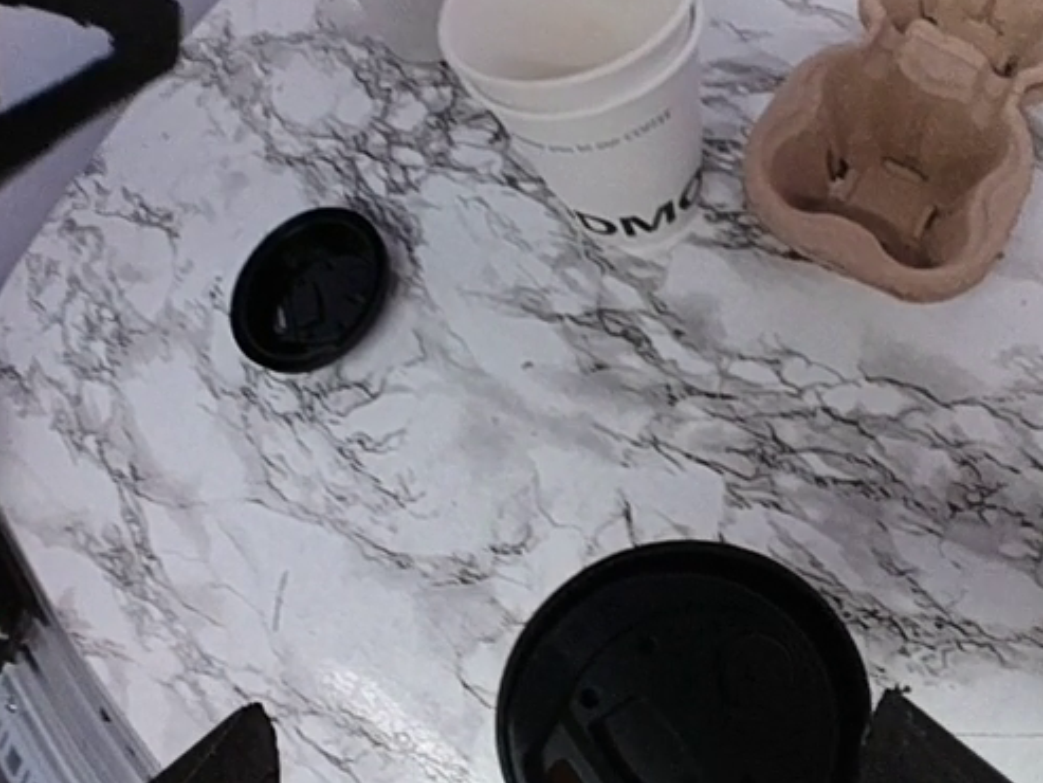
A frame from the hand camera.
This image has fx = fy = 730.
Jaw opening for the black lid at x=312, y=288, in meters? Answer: The real width of the black lid at x=312, y=288 is roughly 0.088 meters.
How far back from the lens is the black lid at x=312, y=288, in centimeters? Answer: Seen from the camera, the black lid at x=312, y=288 lies at a depth of 35.8 centimeters.
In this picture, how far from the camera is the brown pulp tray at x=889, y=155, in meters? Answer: The distance from the camera to the brown pulp tray at x=889, y=155 is 0.288 meters.
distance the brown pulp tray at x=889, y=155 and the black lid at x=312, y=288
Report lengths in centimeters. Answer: distance from the brown pulp tray at x=889, y=155 to the black lid at x=312, y=288 is roughly 28.5 centimeters
